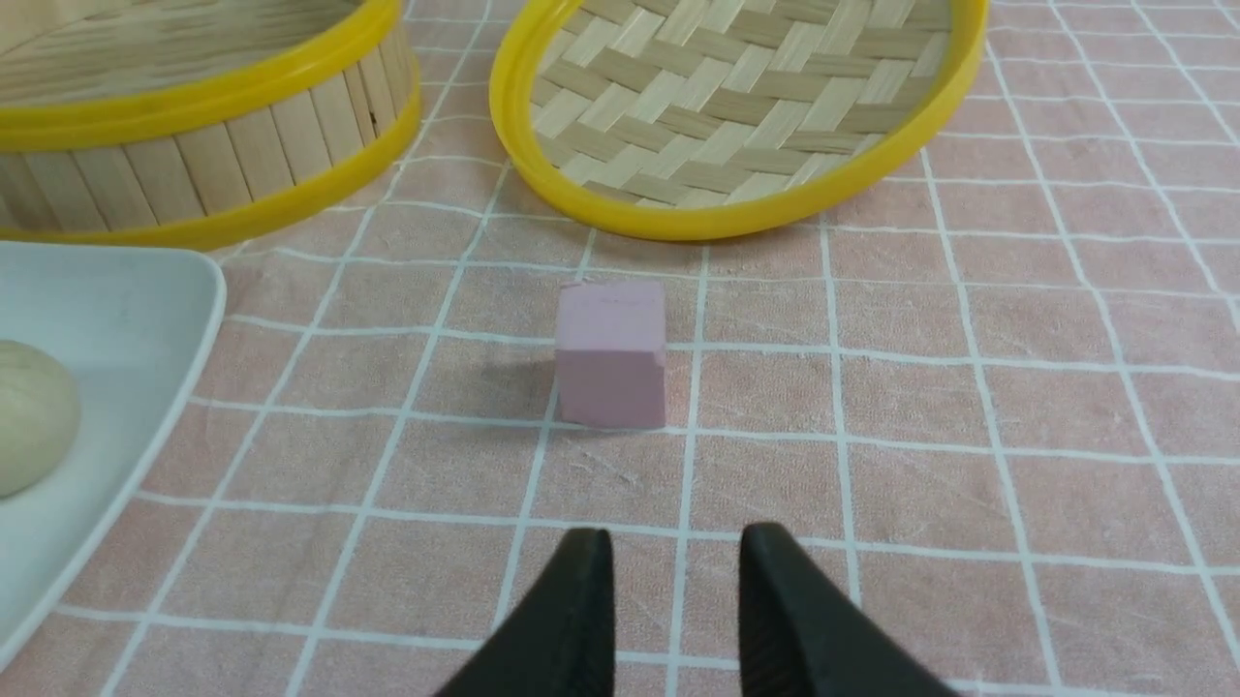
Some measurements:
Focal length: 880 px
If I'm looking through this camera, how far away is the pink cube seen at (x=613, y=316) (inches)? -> 10.9 in.
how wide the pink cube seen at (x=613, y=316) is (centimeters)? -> 3.3 cm.
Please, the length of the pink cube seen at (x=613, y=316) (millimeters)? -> 48 mm.
